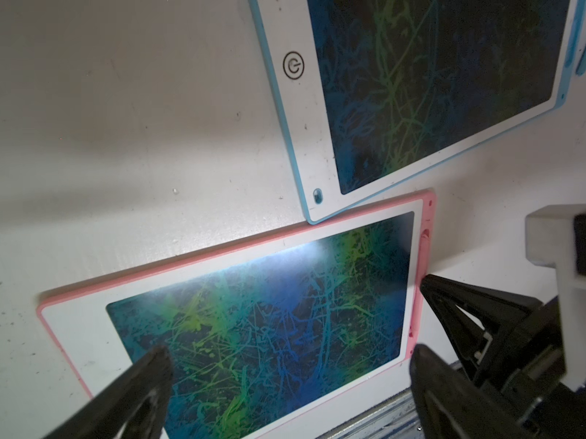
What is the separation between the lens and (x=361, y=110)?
16.8cm

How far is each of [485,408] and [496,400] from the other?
0.486 feet

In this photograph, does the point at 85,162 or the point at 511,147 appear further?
the point at 511,147

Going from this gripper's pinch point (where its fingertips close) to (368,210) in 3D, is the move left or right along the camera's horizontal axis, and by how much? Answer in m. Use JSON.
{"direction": "right", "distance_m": 0.062}

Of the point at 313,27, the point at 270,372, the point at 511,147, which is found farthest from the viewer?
the point at 511,147

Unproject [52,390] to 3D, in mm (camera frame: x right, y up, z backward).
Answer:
(-149, -99, -149)

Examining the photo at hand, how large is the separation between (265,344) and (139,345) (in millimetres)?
90

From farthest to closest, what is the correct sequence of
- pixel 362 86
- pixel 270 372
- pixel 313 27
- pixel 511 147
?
pixel 511 147
pixel 270 372
pixel 362 86
pixel 313 27

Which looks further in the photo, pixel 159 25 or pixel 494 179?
pixel 494 179

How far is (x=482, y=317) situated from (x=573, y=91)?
0.819 feet

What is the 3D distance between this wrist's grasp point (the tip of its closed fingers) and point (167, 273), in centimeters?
9.8

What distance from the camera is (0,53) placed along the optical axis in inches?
3.92

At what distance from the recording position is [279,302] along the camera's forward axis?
19.3 cm

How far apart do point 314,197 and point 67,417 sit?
0.703 feet

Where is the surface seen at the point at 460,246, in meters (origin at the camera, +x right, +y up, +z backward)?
(0.180, -0.027, -0.266)

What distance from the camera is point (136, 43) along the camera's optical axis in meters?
0.115

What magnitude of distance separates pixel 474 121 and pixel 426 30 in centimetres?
8.9

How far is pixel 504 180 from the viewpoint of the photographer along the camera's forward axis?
260 mm

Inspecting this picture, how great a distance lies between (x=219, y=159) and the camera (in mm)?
145

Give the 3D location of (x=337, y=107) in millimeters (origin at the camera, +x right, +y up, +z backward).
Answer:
(29, 69, -161)

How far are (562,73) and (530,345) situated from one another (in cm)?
24.4

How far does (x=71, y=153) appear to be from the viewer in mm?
118

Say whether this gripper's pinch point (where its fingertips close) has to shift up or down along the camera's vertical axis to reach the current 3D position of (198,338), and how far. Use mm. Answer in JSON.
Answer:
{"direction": "down", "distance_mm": 30}

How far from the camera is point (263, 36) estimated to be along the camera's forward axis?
13.3 cm

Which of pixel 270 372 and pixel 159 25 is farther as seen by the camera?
pixel 270 372

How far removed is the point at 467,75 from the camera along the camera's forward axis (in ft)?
0.639

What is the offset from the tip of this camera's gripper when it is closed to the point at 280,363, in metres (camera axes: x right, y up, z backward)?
(-0.010, -0.069, -0.121)
